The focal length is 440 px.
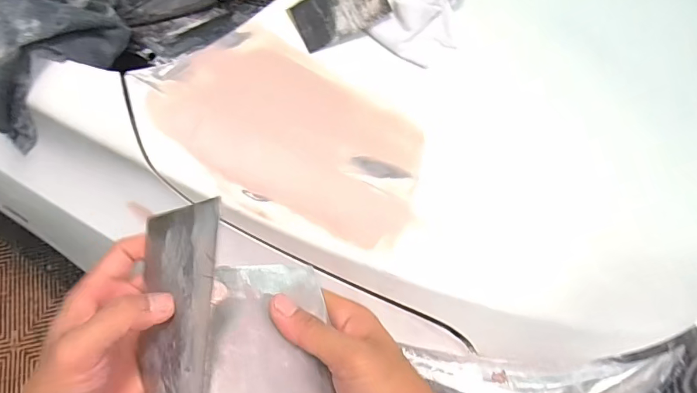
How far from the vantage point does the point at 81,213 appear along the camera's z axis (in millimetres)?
547

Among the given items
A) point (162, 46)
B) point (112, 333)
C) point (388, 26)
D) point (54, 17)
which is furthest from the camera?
point (388, 26)

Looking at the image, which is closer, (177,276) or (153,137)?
(177,276)

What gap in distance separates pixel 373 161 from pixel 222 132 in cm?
17.9

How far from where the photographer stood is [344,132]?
1.733 ft

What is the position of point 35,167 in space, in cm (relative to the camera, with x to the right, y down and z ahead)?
(-39.7, -3.7, 53.1)

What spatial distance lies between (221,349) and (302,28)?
1.355 ft

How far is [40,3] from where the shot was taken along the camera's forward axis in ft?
1.461

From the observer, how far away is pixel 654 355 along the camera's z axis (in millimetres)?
660

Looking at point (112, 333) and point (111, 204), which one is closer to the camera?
point (112, 333)

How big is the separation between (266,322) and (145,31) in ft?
1.409

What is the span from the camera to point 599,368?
0.634 m

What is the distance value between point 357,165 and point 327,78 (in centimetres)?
11.6

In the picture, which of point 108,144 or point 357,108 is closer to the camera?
point 108,144

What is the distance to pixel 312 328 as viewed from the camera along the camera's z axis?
0.280 meters

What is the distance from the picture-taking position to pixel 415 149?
0.547m

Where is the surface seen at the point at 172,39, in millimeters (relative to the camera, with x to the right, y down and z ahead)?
(-220, -196, 533)

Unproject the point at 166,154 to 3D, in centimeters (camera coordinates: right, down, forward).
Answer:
(-20.6, -4.7, 48.5)

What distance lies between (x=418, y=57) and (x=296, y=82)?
0.164 m

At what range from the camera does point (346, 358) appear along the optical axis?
0.267 meters

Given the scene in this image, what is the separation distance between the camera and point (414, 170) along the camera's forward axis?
1.781 feet

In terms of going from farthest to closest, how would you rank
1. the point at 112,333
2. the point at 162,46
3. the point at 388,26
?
the point at 388,26 > the point at 162,46 > the point at 112,333

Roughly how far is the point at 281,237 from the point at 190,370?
255 millimetres
